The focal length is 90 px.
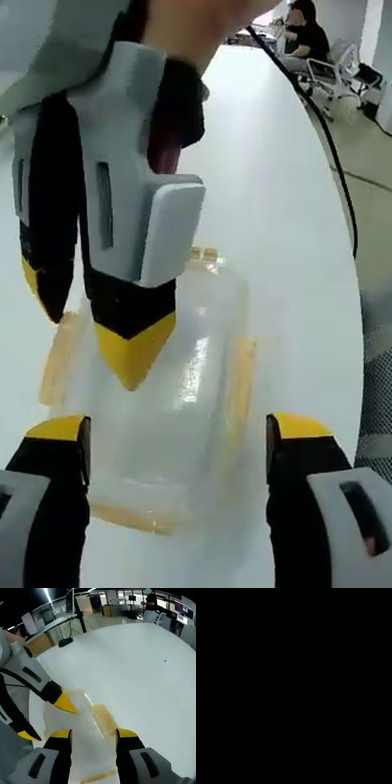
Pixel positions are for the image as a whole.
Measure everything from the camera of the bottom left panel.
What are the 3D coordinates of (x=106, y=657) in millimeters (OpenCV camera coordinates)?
(35, -111, 329)

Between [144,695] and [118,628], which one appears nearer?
[144,695]

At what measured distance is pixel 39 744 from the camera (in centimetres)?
17.3

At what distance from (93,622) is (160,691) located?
392.5cm

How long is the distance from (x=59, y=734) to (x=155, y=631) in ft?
2.790

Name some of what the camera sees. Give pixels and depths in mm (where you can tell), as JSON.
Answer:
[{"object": "container", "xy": [79, 726], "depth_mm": 199}, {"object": "latch", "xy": [104, 716]}, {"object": "table", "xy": [144, 673], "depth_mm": 263}]

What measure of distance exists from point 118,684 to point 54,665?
295 mm

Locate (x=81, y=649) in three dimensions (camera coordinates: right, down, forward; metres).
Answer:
(-0.079, -0.186, 0.400)

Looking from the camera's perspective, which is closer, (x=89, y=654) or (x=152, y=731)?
(x=152, y=731)

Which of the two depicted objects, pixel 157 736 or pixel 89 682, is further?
pixel 89 682

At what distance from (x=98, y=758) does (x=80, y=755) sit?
4.5cm

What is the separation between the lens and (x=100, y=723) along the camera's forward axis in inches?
7.81

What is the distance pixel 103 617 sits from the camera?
11.318 ft

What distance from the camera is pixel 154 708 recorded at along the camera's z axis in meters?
0.195

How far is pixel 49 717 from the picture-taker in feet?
0.727

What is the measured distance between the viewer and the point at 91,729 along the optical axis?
0.192 meters

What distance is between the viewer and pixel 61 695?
10.5 centimetres

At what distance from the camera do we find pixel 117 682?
25.9cm
